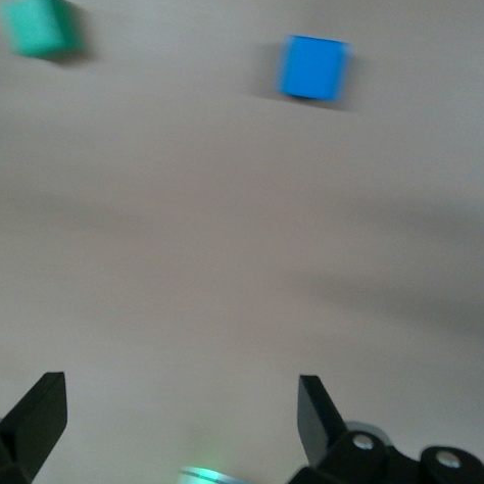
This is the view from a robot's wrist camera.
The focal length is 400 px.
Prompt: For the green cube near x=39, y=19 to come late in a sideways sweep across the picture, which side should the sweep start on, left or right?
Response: Right.

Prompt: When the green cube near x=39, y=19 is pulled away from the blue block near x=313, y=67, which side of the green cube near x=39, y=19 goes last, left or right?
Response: Right.

